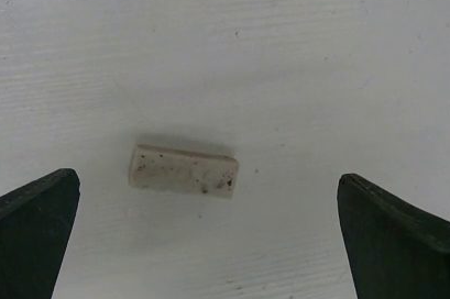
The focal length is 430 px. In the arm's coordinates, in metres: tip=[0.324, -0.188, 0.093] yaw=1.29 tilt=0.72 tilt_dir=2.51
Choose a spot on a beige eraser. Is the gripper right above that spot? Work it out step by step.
Beige eraser: pixel (157, 168)
Where the gripper would land: (169, 134)
Offset right in the picture ≈ -0.008 m
Offset up in the picture ≈ -0.015 m
Picture right, in the arm's axes = (cos(yaw), sin(yaw)) = (cos(1.29), sin(1.29)) = (0.277, 0.961)
Picture up, in the arm's axes = (-sin(yaw), cos(yaw)) = (-0.961, 0.277)
Move = offset right × picture right + offset up × picture up = -0.008 × (0.277, 0.961) + (-0.015) × (-0.961, 0.277) = (0.012, -0.012) m
Target = tip + move = (0.324, -0.188) + (0.012, -0.012) = (0.336, -0.200) m
Length of the move = √(0.012² + (-0.012)²) = 0.017 m
Lined up (within 0.02 m)? 0.017 < 0.02, so yes
